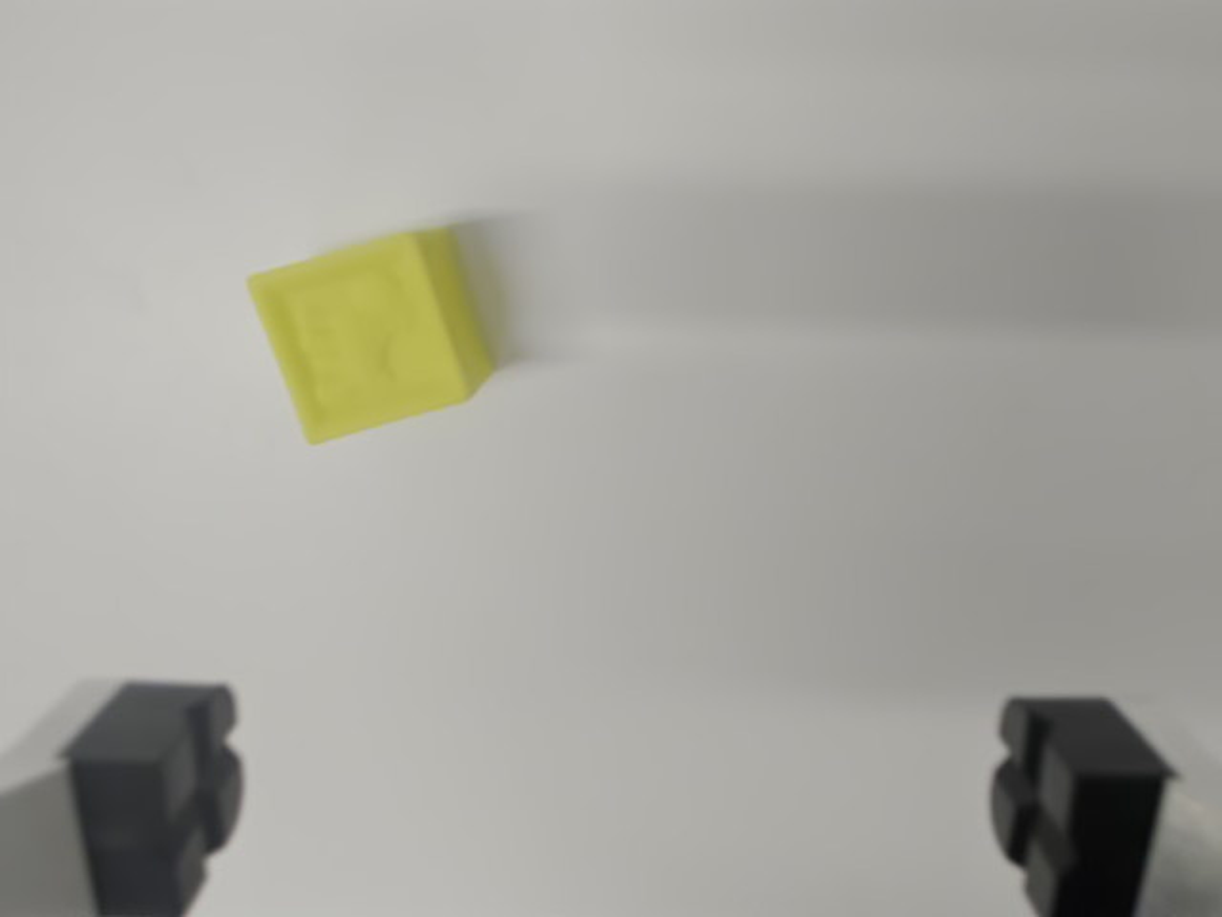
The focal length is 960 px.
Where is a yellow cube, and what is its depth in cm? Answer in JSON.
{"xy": [371, 325], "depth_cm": 29.9}
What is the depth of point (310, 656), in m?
0.382
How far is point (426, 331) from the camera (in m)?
0.299
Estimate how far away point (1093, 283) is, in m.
0.338
